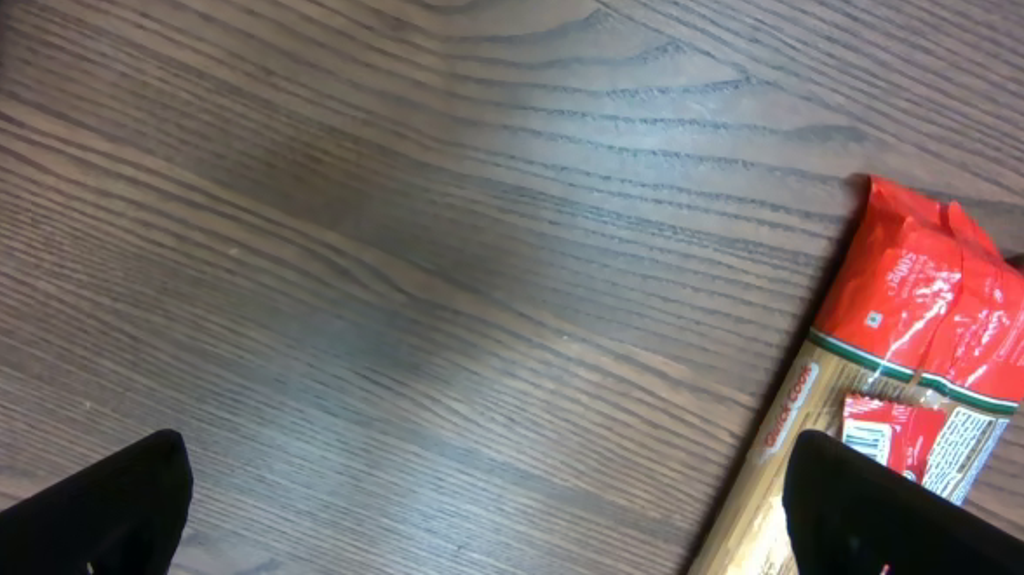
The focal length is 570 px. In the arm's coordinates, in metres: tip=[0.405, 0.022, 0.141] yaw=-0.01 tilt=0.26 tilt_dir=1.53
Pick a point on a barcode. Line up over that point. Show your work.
Barcode: pixel (866, 436)
Where the gripper would land: (474, 275)
Error right in the image: about 0.150 m
Error up in the image: about -0.055 m
Image right, in the arm's axes = (cos(yaw), sin(yaw)) = (cos(-0.01), sin(-0.01)) = (1.000, -0.010)
Image up, in the arm's axes = (-sin(yaw), cos(yaw)) = (0.010, 1.000)
Move = error right * image right + error up * image up = 0.150 * (1.000, -0.010) + (-0.055) * (0.010, 1.000) = (0.149, -0.057) m
Goal = tip + move = (0.405, 0.022) + (0.149, -0.057) = (0.554, -0.035) m
Distance to move = sqrt(0.149^2 + (-0.057)^2) = 0.160 m
Lined up already (within 0.02 m)? 0.160 >= 0.02, so no
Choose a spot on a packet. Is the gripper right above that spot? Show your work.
Packet: pixel (920, 340)
Where the gripper would land: (474, 275)
Error right in the image: about 0.167 m
Error up in the image: about -0.017 m
Image right, in the arm's axes = (cos(yaw), sin(yaw)) = (cos(-0.01), sin(-0.01)) = (1.000, -0.010)
Image up, in the arm's axes = (-sin(yaw), cos(yaw)) = (0.010, 1.000)
Move = error right * image right + error up * image up = 0.167 * (1.000, -0.010) + (-0.017) * (0.010, 1.000) = (0.167, -0.019) m
Goal = tip + move = (0.405, 0.022) + (0.167, -0.019) = (0.572, 0.003) m
Distance to move = sqrt(0.167^2 + (-0.019)^2) = 0.168 m
Lined up (within 0.02 m)? 0.168 >= 0.02, so no
